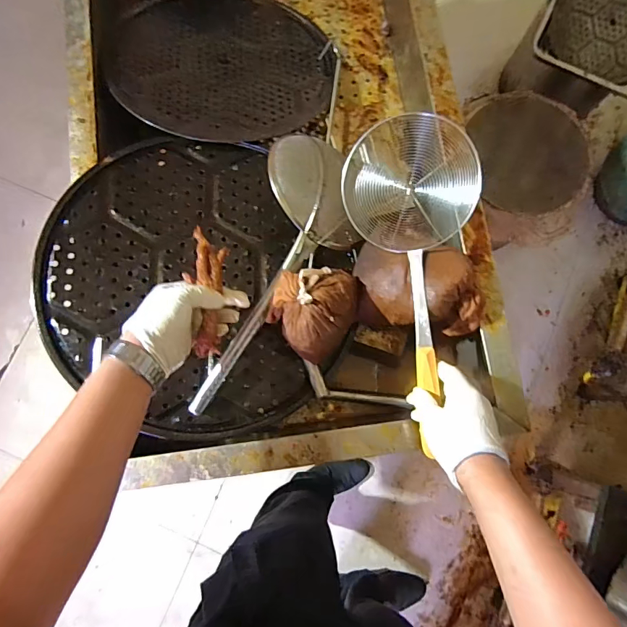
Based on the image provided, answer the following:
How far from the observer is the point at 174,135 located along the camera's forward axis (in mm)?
662

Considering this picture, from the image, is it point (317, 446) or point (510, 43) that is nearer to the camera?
point (317, 446)

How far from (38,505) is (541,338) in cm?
141.3

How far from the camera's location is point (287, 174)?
22.45 inches

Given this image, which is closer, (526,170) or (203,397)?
(203,397)

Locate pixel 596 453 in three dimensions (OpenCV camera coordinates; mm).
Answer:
(873, 431, 1306)

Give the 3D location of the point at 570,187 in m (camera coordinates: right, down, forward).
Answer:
(0.674, -0.332, 1.107)

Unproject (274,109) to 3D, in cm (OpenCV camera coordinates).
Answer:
(-6.5, -34.3, 70.5)

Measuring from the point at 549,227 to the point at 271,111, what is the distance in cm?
80.3

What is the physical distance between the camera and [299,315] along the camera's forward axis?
518 mm

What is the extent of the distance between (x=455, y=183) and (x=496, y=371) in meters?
0.259

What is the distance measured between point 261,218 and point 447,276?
30.0 cm

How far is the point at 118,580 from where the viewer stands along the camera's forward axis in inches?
49.78

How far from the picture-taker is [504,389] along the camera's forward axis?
22.53 inches

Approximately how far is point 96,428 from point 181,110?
0.533 metres

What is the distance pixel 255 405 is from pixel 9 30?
2.001 m

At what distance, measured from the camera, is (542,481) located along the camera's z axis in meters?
1.010

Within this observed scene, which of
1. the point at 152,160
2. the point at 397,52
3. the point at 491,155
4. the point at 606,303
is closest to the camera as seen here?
the point at 152,160

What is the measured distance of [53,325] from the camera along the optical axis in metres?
0.571

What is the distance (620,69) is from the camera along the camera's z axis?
111.7cm

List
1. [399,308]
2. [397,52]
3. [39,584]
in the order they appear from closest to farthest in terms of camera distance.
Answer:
1. [39,584]
2. [399,308]
3. [397,52]

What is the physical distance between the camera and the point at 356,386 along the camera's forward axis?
2.836 ft

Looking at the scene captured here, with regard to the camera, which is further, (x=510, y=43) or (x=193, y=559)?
(x=510, y=43)
